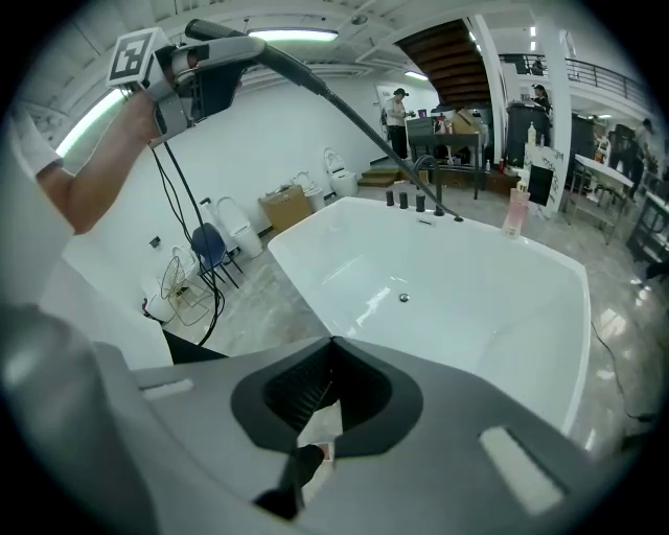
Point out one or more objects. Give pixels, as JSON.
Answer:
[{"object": "tub", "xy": [314, 213]}]

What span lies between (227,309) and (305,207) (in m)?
1.792

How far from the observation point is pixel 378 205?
0.947 m

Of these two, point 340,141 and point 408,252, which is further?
point 340,141

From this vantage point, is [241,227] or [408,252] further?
[241,227]

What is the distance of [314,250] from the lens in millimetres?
1179

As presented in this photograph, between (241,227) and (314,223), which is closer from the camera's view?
(314,223)

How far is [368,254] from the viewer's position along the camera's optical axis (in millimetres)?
1211

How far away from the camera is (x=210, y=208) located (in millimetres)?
2183

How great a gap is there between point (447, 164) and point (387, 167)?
1477 mm

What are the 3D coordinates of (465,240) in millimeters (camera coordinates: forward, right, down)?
(580, 584, -97)

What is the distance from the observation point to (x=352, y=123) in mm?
2860

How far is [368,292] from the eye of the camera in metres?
1.052

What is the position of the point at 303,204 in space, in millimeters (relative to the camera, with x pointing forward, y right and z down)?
(2312, -473, -898)

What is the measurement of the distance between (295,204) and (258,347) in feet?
6.332

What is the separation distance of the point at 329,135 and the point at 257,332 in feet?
11.982

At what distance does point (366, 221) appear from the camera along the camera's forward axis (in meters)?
1.074

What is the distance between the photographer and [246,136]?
2.049m
